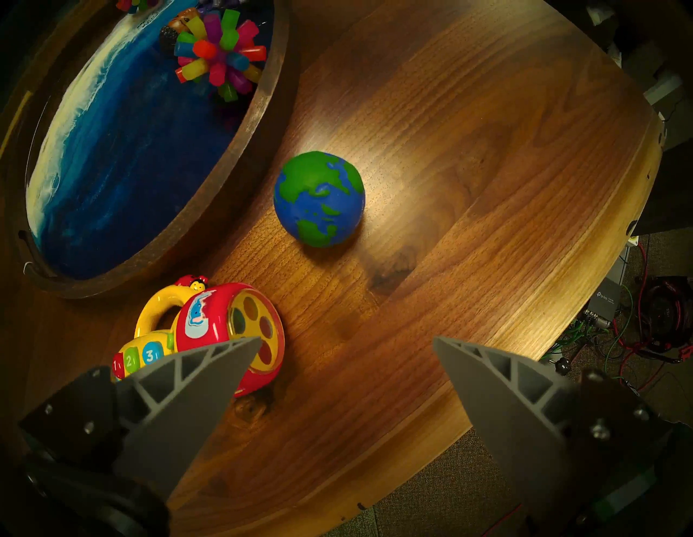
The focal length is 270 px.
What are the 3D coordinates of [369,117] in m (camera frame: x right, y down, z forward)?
(0.021, -0.131, 0.217)

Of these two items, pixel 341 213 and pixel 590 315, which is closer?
pixel 341 213

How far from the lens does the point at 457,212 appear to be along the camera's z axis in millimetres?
210

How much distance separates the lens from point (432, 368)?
21.0 cm

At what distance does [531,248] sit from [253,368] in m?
0.231

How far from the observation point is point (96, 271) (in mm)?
222

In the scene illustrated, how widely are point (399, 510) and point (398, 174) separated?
4.321 ft

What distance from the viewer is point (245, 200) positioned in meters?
0.220

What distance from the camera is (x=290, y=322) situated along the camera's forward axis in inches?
8.67

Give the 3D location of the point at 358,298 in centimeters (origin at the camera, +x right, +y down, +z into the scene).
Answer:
(1.1, 2.4, 21.6)

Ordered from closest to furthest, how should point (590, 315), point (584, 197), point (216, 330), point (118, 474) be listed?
point (118, 474)
point (216, 330)
point (584, 197)
point (590, 315)

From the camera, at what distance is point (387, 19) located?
21.6cm

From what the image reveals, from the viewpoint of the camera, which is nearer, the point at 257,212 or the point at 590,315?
the point at 257,212

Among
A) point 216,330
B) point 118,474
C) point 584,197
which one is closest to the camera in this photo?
point 118,474

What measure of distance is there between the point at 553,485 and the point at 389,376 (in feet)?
0.564

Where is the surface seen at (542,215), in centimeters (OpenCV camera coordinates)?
(16.7, -4.6, 20.4)

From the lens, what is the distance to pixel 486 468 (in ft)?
3.019

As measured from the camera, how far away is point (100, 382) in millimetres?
47

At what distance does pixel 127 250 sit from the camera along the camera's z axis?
219 mm

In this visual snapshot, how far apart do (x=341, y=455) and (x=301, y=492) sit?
5.8cm

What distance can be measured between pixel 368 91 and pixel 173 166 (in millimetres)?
187

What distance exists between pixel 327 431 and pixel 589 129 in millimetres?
371

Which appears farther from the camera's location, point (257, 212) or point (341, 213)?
point (257, 212)
